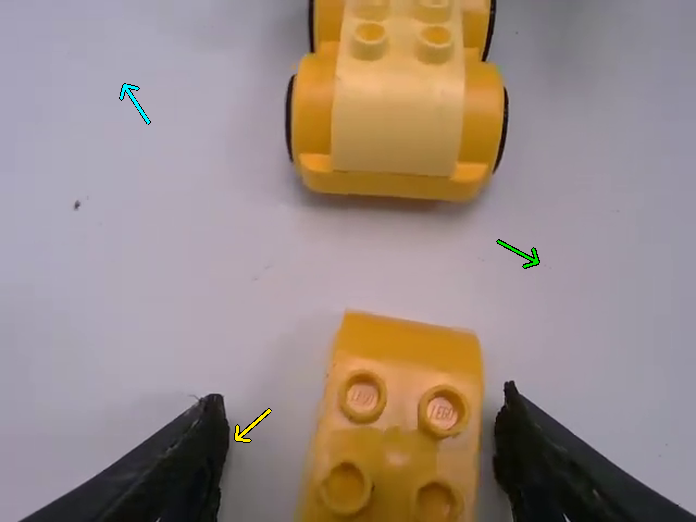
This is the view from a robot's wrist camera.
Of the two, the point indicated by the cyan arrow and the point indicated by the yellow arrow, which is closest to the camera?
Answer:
the point indicated by the yellow arrow
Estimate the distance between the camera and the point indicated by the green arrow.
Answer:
12.2 cm
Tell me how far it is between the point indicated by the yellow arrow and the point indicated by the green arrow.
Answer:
9.4 cm
